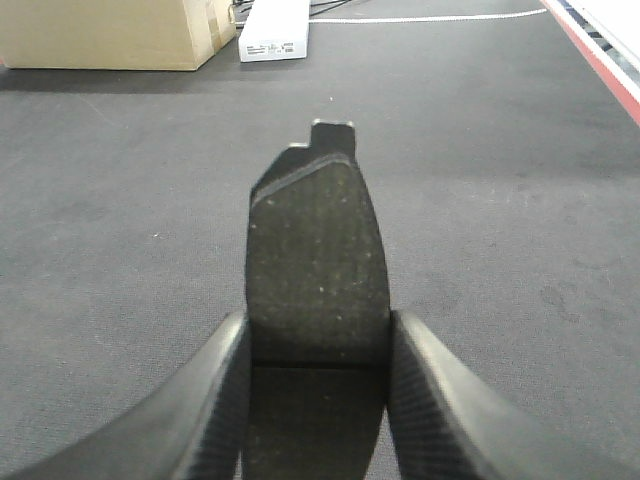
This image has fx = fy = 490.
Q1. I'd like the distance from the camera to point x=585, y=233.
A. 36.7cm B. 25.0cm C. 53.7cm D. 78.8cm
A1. C.

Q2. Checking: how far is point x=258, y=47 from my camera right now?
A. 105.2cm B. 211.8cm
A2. A.

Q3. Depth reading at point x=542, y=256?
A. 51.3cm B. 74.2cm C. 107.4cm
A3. A.

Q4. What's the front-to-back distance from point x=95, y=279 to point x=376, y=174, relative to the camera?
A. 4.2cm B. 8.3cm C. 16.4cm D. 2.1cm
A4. C.

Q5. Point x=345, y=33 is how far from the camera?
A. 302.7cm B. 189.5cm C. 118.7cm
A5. C.

